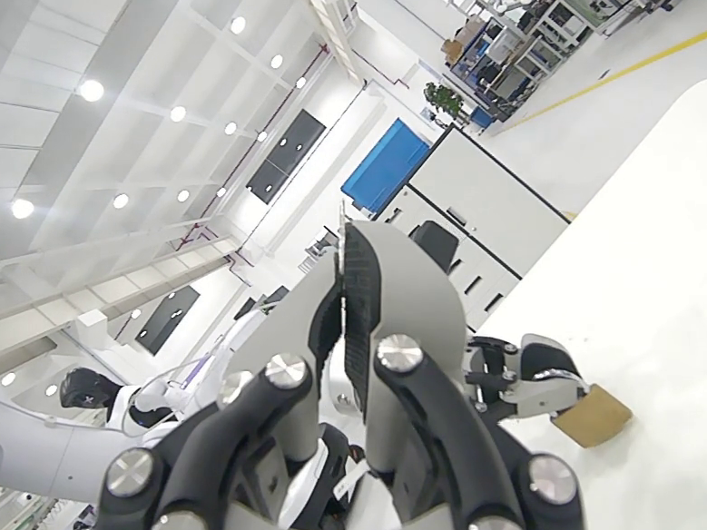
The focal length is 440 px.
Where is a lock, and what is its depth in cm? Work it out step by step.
Position in the image: (592, 416)
Edges: (571, 437), (617, 399)
Apparent size = sqrt((617 - 571)**2 + (437 - 399)**2) = 60 px
Physical size ~ 4.4 cm
Depth = focal length * physical size / apparent size = 440 * 4.4 / 60 = 32.3 cm
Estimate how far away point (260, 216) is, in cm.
728.8
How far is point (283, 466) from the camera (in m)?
0.094
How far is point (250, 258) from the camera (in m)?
7.324
